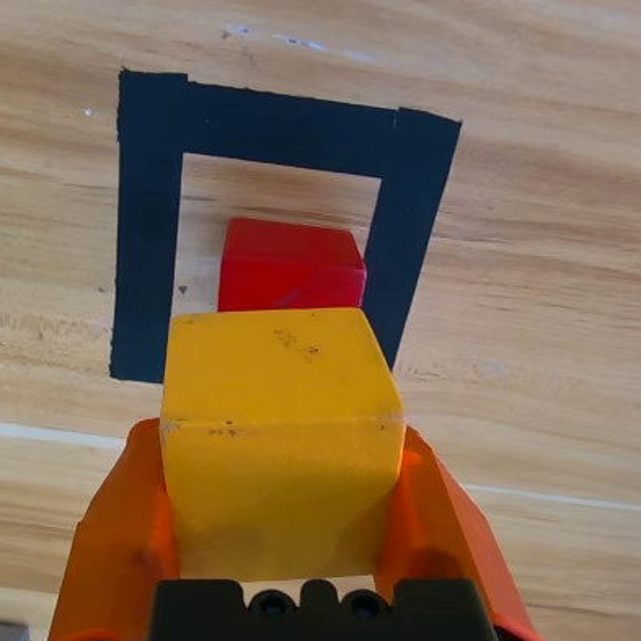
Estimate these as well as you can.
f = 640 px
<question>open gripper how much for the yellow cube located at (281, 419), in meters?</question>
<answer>To grasp the yellow cube located at (281, 419), the gripper must open about 0.042 meters.</answer>
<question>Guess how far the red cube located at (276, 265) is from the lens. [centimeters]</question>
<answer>The red cube located at (276, 265) has a depth from the camera of 17.1 centimeters.</answer>
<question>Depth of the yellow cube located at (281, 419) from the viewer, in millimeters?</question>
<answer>Relative to the camera, the yellow cube located at (281, 419) sits at a depth of 111 millimeters.</answer>
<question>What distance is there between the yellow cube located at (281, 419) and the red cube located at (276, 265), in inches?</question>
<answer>The straight-line distance between the yellow cube located at (281, 419) and the red cube located at (276, 265) is 2.9 inches.</answer>
